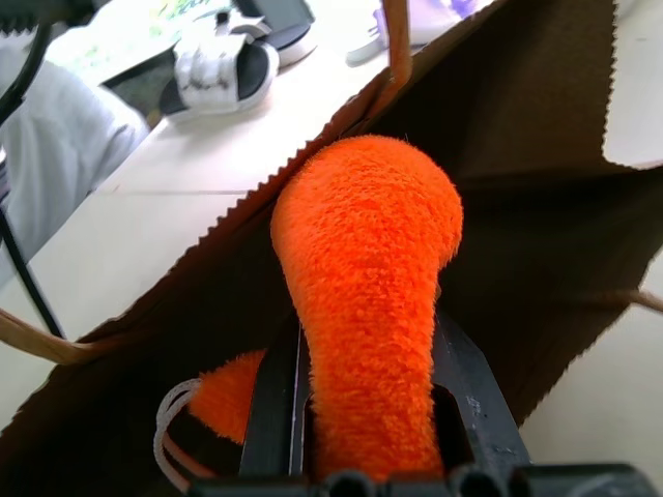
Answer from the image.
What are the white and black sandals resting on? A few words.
A pale, light-coloured surface

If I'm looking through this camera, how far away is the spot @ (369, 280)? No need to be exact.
0.06 metres

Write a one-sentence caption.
A gripper holds a fuzzy orange item over an open brown paper bag.

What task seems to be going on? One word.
Bagging

